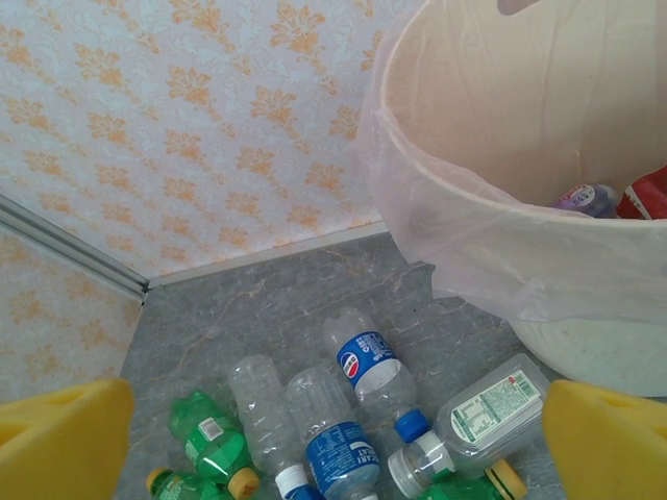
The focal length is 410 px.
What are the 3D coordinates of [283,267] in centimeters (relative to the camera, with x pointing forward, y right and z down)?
(64.6, -8.5, 3.3)

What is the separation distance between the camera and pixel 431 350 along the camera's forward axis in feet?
1.508

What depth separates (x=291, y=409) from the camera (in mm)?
451

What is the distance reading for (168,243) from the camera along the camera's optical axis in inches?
28.51

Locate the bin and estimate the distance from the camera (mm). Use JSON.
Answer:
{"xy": [490, 240], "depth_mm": 182}

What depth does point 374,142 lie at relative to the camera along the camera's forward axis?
0.237 metres

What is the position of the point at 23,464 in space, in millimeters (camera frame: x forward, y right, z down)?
(63, -49, 34)

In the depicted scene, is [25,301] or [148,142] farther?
[25,301]

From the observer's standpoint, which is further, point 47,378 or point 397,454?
point 47,378

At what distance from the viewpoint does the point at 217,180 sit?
0.579m

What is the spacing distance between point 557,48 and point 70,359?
2.712 ft

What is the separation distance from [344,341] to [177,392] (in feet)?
1.036

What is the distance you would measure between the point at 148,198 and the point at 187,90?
23.0cm

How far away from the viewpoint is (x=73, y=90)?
466 mm

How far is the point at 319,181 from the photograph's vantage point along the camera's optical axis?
0.565m

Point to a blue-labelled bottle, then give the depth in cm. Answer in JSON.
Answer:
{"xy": [370, 365], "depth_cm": 42.4}

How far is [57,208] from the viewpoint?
0.661 metres

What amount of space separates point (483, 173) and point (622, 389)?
220 mm

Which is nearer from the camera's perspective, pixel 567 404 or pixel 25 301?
pixel 567 404
